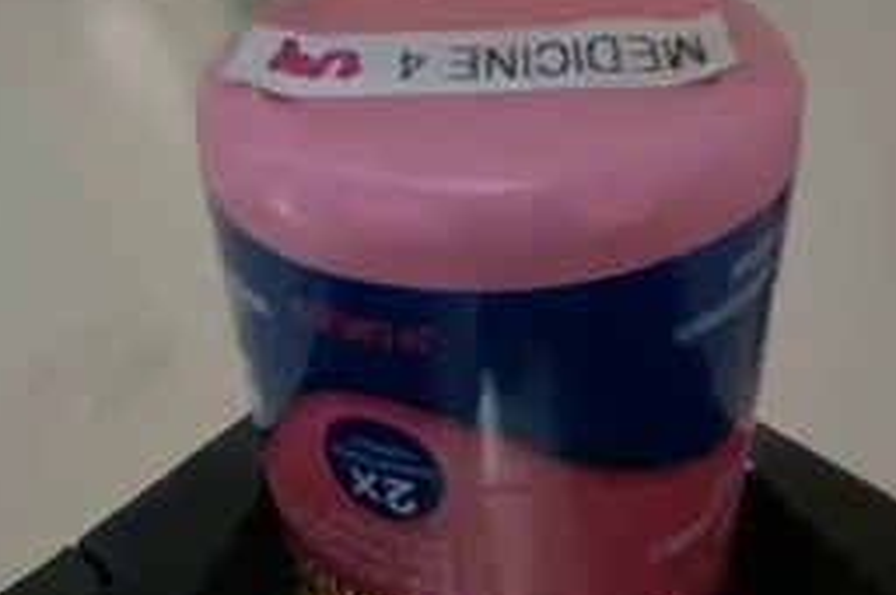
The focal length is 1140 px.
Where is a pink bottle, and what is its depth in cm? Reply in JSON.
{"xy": [498, 117], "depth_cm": 6.7}
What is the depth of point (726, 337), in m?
0.071
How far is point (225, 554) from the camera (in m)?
0.077
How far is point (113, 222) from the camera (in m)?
0.279
